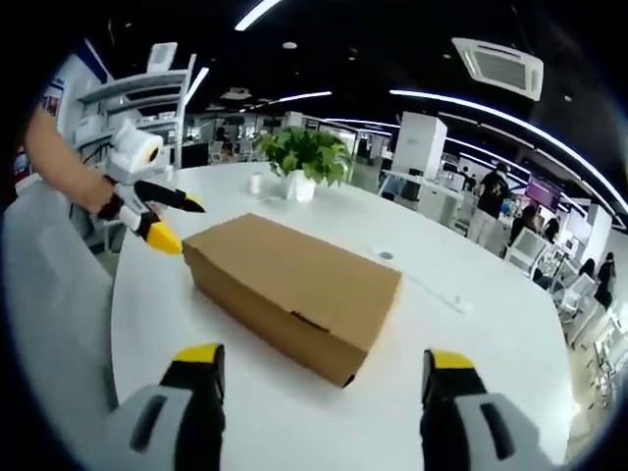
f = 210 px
The spot at <341, 392> sits 201 millimetres from the camera.
Comparing how far the spot at <370, 183> and the spot at <255, 391> are from the camera, the nearer is the spot at <255, 391>.
The distance from the camera to the spot at <314, 370> is 220 millimetres.
The photo places the spot at <396, 255> at a depth of 525 millimetres.
Looking through the camera, the spot at <450, 225> is about 2752 millimetres away.
The scene depth at the spot at <196, 113> is 4424 millimetres.
Going straight from the spot at <341, 392> to the spot at <314, 370> covers 44 millimetres.
